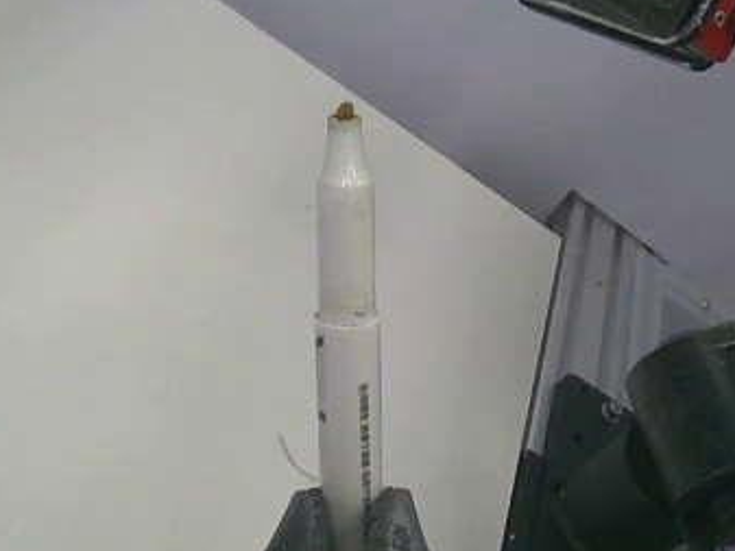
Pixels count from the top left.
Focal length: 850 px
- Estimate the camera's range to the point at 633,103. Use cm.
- ~60.7 centimeters
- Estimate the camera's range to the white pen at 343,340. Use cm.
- ~12.9 centimeters
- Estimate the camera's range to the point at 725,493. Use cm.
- ~34.4 centimeters
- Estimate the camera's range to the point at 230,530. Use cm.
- ~34.9 centimeters
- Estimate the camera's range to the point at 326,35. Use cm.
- ~63.8 centimeters
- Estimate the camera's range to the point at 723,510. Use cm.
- ~34.4 centimeters
